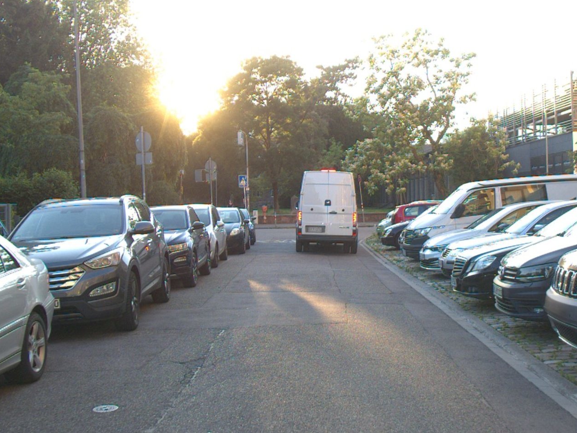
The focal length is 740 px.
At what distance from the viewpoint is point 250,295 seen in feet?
40.6

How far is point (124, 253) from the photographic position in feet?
30.6

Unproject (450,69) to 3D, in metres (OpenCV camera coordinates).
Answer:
(11.19, -9.69, 50.32)

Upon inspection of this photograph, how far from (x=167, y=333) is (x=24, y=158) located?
866 inches

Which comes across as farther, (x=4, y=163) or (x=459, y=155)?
(x=459, y=155)

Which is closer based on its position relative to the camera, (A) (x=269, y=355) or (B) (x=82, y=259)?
(A) (x=269, y=355)

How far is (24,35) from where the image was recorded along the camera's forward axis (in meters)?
38.3

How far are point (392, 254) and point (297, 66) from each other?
5125 centimetres

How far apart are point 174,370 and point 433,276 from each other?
9.66 metres

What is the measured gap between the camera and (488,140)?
60.8m

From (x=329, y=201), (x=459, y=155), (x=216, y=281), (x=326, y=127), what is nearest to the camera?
(x=216, y=281)

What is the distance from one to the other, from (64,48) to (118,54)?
14.8 meters

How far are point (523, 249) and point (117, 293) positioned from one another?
16.3ft

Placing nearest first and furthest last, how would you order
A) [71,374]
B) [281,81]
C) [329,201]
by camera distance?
[71,374] < [329,201] < [281,81]

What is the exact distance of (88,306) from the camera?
8.84 metres

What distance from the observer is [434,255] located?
15.5 meters

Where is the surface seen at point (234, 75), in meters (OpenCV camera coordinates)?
(-5.12, -12.73, 70.03)

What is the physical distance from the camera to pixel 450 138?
202ft

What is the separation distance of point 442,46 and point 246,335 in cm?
4410

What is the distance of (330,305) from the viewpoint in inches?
442

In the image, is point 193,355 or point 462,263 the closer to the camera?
point 193,355

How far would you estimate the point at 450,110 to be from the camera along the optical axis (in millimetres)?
47256

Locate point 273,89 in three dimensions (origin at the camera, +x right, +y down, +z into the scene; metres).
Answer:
(-1.37, -11.45, 69.95)
